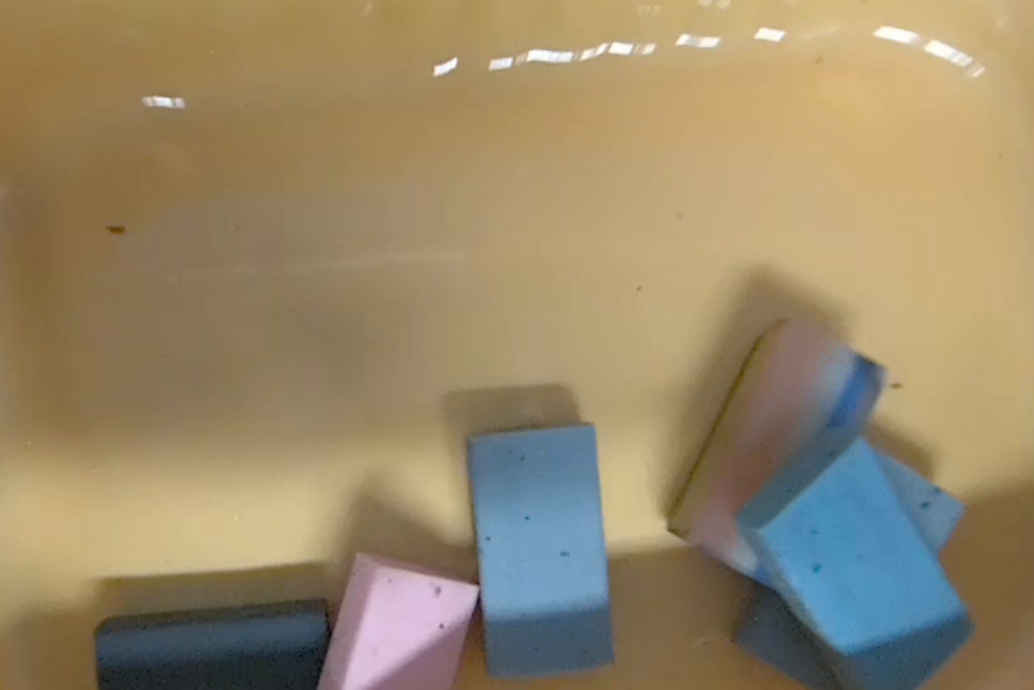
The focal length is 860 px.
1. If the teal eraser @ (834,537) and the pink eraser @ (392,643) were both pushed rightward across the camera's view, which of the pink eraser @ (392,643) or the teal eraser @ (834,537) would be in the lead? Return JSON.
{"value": "the teal eraser"}
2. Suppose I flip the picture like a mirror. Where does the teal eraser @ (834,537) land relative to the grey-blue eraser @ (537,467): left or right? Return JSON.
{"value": "left"}
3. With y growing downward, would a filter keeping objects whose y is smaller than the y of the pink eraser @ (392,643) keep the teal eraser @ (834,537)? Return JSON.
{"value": "yes"}
